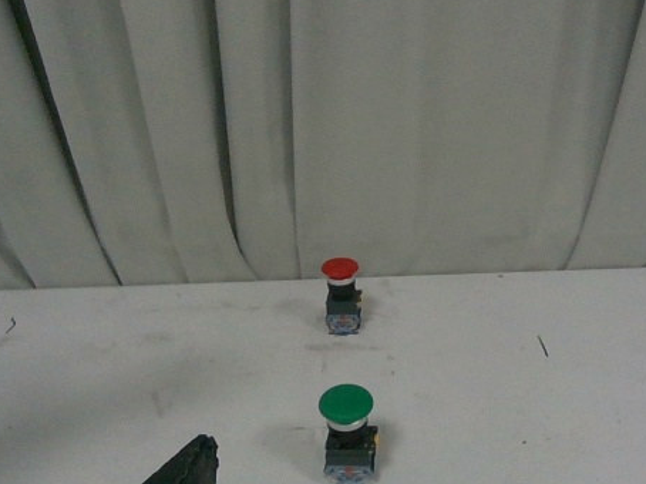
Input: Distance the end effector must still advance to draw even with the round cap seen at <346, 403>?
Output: 23.7 centimeters.
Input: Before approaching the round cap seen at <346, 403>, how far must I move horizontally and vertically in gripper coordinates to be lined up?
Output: 3.3 centimeters to the left and 18.7 centimeters down.
